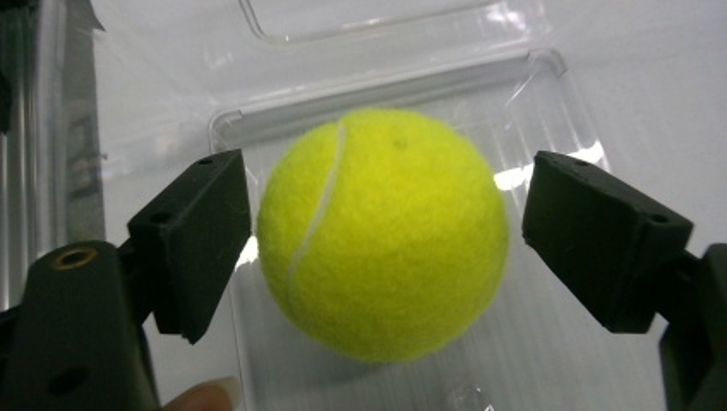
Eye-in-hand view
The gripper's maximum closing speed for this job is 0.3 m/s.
What's the as-the-crow-flies distance from the spot at [391, 196] to the spot at [158, 41]?
Answer: 148mm
How far are the spot at [282, 220] and the spot at [585, 119] from each other?
Answer: 135mm
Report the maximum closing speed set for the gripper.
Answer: The maximum closing speed is 0.3 m/s.
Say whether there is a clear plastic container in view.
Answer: Yes, there is.
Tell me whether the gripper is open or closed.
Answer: Open
Has the spot at [648, 88] got more than 70mm of space between it and the camera? Reply YES or NO.
Answer: YES
I want to know how far the tennis ball at [383, 232] is from the spot at [479, 242].
Answer: 20mm
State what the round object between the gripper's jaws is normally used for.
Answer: Playing tennis
